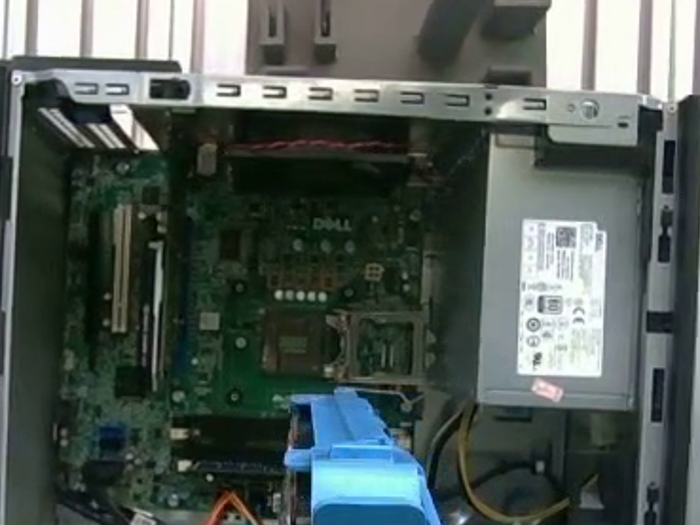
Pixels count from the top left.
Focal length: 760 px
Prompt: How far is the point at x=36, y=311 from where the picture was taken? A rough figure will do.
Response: 456 mm

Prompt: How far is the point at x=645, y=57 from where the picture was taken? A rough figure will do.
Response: 570 mm

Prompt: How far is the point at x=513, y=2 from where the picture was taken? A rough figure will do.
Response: 521 mm

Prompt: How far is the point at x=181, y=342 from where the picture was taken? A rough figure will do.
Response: 504 mm

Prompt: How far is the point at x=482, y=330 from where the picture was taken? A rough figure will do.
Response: 379 mm

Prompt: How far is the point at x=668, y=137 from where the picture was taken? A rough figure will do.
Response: 386 mm

